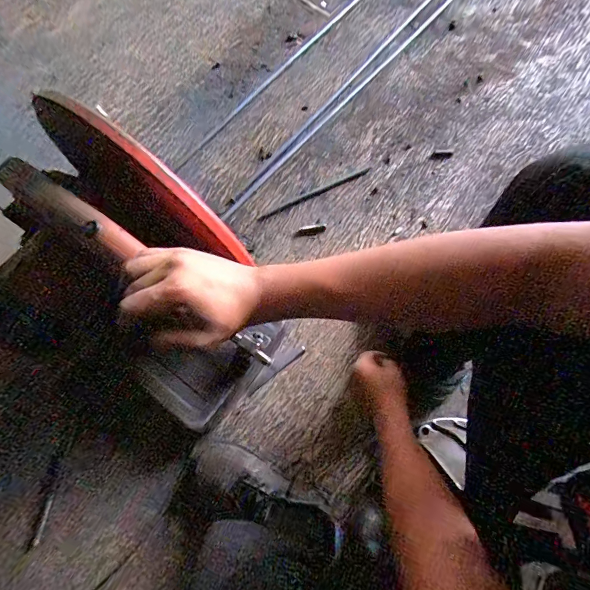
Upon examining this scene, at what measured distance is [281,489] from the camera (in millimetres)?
565

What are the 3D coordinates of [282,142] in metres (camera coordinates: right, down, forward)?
(-0.030, -0.370, 0.869)

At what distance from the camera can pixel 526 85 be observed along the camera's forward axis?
3.104 ft

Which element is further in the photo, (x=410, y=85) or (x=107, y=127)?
(x=410, y=85)

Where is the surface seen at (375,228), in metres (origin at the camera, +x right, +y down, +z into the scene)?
(0.180, -0.149, 0.804)

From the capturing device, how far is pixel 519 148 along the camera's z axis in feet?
2.900

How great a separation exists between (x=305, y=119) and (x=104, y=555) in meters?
0.978

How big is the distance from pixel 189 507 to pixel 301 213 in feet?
1.954

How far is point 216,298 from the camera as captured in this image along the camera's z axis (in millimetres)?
286

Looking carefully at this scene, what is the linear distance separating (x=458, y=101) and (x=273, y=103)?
0.477m

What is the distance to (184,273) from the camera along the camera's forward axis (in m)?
0.272

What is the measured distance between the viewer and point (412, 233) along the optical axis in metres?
0.807

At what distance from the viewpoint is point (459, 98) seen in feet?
3.022

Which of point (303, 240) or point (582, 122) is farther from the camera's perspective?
point (582, 122)

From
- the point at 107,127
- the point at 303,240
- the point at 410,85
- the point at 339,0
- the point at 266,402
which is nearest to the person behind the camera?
the point at 107,127

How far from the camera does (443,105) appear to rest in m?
0.916

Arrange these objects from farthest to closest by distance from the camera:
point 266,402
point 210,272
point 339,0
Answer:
1. point 339,0
2. point 266,402
3. point 210,272

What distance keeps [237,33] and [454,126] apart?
63.2 cm

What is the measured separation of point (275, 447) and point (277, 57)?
973 mm

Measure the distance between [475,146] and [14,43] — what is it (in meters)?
1.233

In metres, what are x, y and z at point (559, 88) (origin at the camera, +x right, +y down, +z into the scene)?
(0.702, -0.548, 0.947)

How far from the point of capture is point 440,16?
1.014 meters

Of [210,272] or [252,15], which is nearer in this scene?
[210,272]
